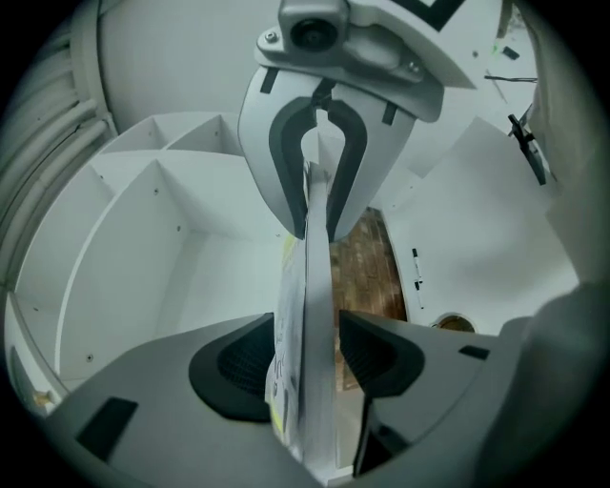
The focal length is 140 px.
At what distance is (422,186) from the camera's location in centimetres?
49.7

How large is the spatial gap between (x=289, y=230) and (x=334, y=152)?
46.6cm

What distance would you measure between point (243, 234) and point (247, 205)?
11.7 cm

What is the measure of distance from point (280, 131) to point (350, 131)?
4.9 centimetres

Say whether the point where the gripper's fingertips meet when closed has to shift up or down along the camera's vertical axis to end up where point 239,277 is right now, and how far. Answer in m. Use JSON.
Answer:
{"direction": "down", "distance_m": 0.037}

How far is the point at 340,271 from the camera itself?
507 millimetres

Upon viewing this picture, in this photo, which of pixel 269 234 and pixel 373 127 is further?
pixel 269 234

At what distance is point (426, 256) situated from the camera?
457 mm

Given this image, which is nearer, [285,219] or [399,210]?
[285,219]

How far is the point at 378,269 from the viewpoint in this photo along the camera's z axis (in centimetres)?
56.1

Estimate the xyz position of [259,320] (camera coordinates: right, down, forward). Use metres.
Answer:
(-0.023, 0.039, 0.066)

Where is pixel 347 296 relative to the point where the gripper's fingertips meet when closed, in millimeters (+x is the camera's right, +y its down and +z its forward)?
(132, 131, 354)

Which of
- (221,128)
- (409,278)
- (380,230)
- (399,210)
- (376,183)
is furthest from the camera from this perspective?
(380,230)

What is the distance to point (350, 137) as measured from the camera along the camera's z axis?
0.09 m

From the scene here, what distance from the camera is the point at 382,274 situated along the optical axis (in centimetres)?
55.1

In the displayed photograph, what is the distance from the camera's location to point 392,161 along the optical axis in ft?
0.27

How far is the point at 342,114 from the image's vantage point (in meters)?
0.08

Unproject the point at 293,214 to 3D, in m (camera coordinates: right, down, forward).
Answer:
(-0.010, -0.021, 0.108)

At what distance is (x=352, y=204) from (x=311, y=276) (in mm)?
60

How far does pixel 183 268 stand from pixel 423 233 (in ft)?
2.68

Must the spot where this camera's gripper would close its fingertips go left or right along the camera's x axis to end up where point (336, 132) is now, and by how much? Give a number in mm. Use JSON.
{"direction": "right", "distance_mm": 92}

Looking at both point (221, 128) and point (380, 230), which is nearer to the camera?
point (221, 128)

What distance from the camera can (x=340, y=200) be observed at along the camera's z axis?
0.330ft

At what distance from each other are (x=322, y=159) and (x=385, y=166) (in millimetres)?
462

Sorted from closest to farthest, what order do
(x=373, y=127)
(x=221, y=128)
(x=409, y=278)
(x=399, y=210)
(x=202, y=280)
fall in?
(x=373, y=127), (x=202, y=280), (x=221, y=128), (x=409, y=278), (x=399, y=210)

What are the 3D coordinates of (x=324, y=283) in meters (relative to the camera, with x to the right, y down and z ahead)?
(0.010, 0.023, 0.080)

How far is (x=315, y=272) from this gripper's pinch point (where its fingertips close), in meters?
0.04
